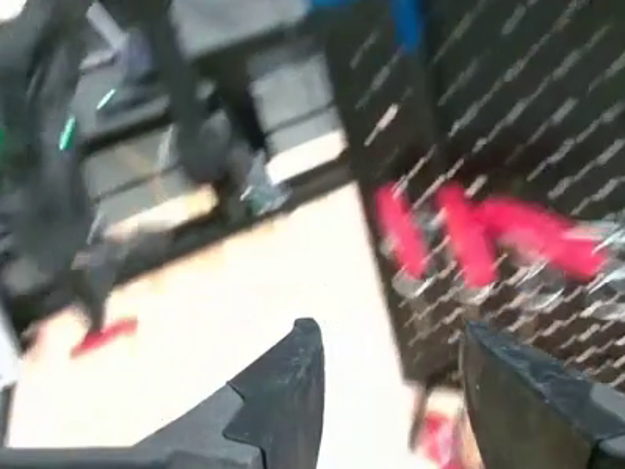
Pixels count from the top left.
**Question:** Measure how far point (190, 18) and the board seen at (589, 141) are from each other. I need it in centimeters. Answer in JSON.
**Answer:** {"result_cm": 112.8}

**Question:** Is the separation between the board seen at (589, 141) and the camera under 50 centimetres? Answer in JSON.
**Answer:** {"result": true}

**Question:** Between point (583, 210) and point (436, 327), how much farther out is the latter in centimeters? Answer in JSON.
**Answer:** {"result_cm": 12.7}

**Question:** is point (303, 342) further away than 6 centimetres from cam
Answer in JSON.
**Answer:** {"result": true}

